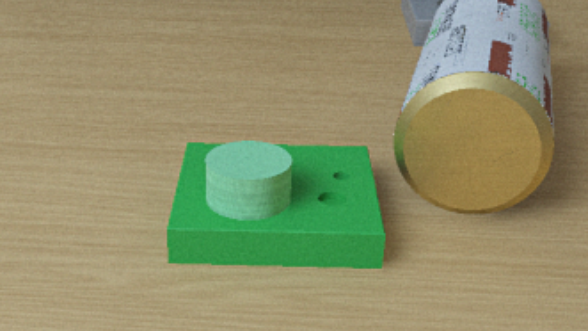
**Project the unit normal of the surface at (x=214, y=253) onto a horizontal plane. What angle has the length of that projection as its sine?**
90 deg

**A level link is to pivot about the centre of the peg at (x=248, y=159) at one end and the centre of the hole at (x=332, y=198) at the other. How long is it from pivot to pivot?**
1 in

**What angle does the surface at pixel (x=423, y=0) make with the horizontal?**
0 deg

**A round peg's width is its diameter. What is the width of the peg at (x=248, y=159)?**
1 in

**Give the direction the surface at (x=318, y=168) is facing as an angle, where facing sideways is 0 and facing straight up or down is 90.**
90 deg

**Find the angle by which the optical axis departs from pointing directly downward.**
63 deg

